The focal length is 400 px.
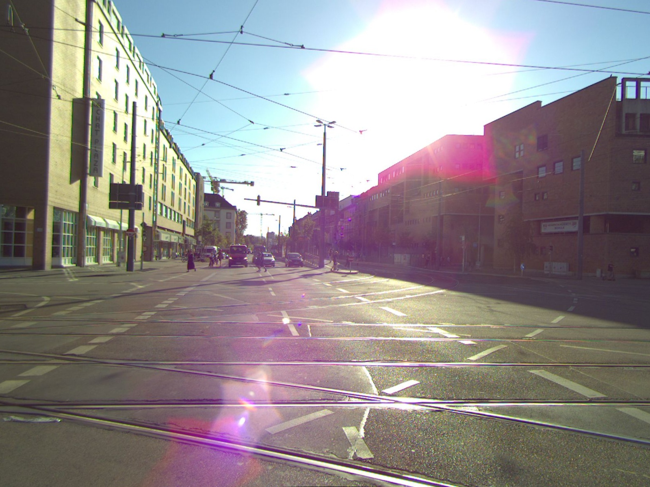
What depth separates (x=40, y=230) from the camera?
81.2ft

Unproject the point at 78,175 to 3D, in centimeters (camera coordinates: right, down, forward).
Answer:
(-1815, -485, 2985)

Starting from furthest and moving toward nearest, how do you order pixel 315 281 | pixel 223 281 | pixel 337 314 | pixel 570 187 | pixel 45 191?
pixel 570 187, pixel 45 191, pixel 315 281, pixel 223 281, pixel 337 314

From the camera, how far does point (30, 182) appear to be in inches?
973

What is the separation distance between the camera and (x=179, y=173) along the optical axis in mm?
76151

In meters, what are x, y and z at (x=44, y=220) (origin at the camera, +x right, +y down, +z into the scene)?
(-17.18, -1.31, 24.83)

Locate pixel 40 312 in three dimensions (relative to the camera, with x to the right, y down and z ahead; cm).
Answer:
(-670, 157, 954)

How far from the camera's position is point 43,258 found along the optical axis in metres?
24.8

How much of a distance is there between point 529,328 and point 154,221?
54657 millimetres

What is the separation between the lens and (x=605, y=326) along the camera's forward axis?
9.31 m

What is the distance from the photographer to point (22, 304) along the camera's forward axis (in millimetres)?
10644

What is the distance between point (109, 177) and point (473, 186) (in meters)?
53.6

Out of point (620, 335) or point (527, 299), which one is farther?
point (527, 299)

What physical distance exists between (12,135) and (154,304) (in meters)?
21.3

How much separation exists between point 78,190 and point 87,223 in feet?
8.30

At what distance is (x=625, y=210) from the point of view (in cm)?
4130

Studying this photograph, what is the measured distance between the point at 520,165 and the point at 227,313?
2093 inches

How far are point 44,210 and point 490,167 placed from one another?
54444 millimetres

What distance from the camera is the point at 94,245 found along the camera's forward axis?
110 ft

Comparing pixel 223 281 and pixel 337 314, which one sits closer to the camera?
pixel 337 314

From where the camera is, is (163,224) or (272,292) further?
(163,224)

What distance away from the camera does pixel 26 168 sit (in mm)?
24728

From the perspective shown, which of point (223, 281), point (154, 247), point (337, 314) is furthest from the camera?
point (154, 247)
